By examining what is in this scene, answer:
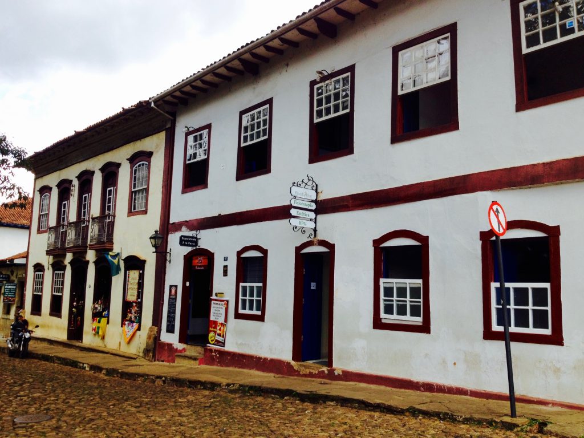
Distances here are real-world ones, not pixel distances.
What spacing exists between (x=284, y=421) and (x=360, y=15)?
282 inches

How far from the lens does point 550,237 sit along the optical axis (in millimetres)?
7117

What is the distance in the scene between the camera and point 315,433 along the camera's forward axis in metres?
6.45

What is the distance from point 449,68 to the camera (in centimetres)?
857

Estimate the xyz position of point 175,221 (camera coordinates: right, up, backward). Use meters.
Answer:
(-3.02, -0.07, -14.36)

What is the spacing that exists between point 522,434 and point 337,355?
4.12m

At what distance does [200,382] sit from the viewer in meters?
10.1

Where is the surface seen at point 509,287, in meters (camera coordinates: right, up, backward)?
(2.97, -0.94, -7.56)

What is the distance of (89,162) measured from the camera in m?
18.8

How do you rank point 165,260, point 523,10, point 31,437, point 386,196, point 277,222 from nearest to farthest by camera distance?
point 31,437 < point 523,10 < point 386,196 < point 277,222 < point 165,260

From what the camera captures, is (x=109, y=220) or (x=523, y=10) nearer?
(x=523, y=10)

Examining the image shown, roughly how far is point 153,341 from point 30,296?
969cm

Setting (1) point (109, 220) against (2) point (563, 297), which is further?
(1) point (109, 220)

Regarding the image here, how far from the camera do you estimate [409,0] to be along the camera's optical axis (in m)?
9.29

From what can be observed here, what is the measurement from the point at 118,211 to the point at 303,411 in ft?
35.6

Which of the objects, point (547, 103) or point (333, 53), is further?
point (333, 53)

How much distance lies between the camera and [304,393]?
8.34 metres

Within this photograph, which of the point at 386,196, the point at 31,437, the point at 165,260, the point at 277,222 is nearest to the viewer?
the point at 31,437

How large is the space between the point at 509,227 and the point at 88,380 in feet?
29.4

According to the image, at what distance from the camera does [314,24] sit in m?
10.4

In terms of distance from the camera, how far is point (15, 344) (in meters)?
15.8

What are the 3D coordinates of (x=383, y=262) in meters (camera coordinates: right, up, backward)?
(1.52, -0.71, -9.15)

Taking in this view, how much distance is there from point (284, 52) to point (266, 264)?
4.51m
